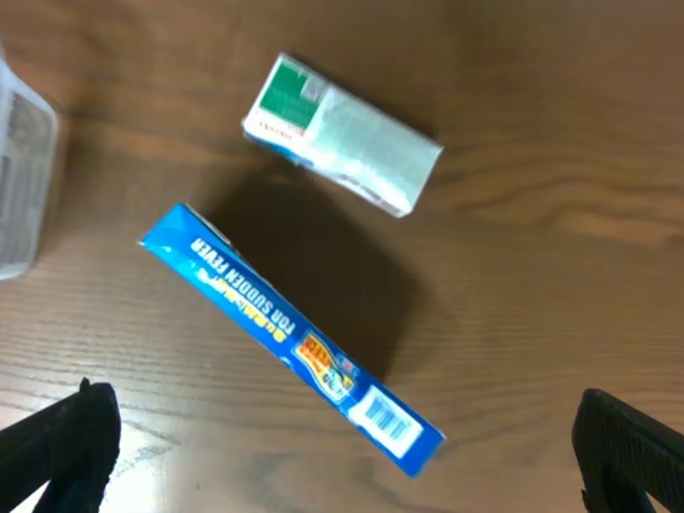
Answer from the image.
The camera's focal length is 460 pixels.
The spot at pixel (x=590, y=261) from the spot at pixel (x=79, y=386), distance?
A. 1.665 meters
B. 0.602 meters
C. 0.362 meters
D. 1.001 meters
C.

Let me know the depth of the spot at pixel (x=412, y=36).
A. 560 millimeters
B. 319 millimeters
B.

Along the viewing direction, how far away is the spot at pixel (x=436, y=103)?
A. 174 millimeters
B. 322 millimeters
B.

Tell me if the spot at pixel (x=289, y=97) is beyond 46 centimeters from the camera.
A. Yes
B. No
B.

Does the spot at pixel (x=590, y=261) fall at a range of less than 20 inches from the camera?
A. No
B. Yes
B.

